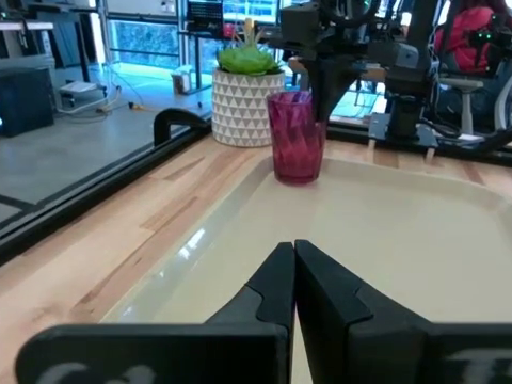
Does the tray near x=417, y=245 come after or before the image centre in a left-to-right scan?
after

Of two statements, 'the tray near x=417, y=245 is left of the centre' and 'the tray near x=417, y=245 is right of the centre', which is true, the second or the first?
the second

